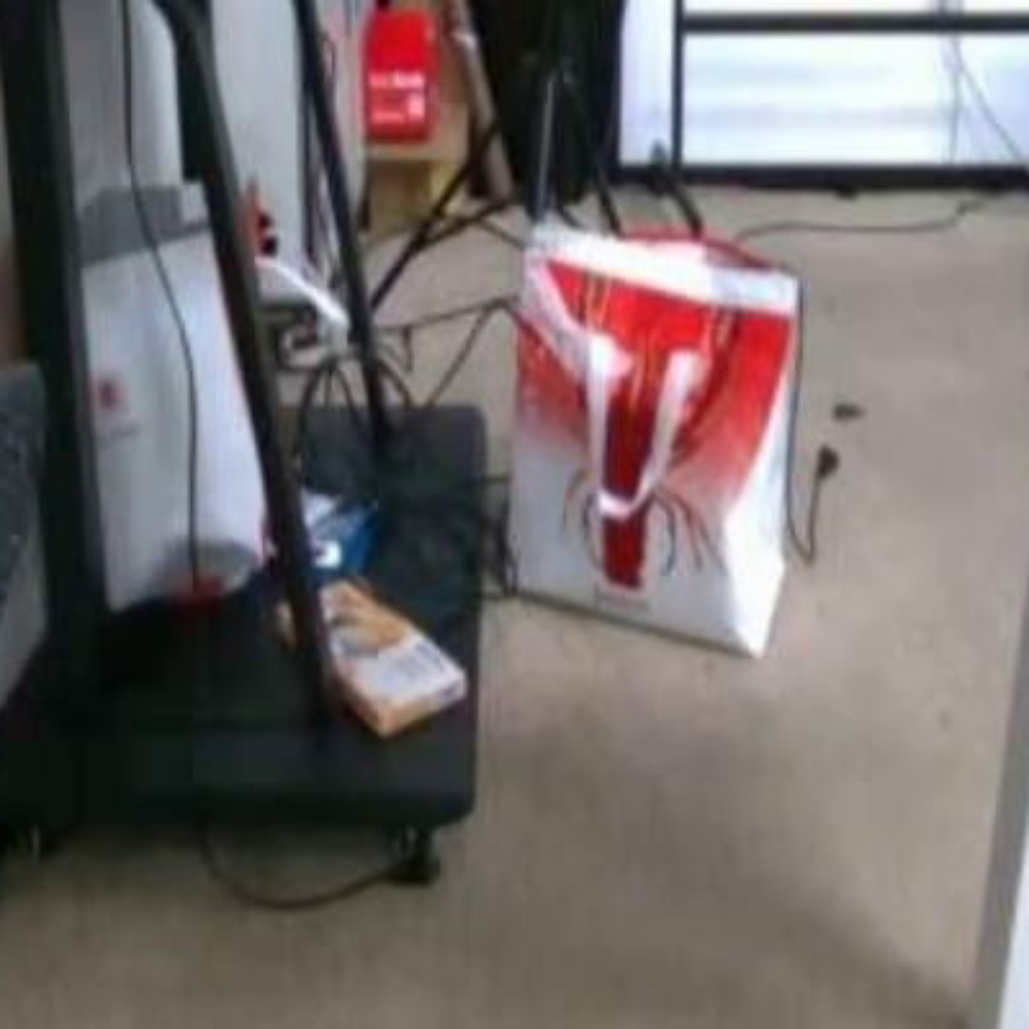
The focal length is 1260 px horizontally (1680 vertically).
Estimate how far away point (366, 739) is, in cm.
104.8
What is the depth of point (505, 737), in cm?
119.2
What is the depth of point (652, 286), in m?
1.28
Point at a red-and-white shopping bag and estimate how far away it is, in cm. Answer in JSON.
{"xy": [654, 438], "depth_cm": 126.4}
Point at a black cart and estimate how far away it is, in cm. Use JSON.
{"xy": [235, 749], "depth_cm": 104.3}
